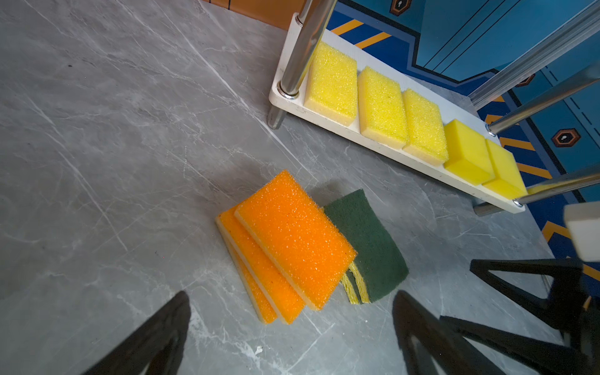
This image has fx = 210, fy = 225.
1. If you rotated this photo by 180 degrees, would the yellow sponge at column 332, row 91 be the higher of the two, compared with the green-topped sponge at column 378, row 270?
no
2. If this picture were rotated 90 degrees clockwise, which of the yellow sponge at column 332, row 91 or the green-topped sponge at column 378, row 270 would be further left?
the green-topped sponge
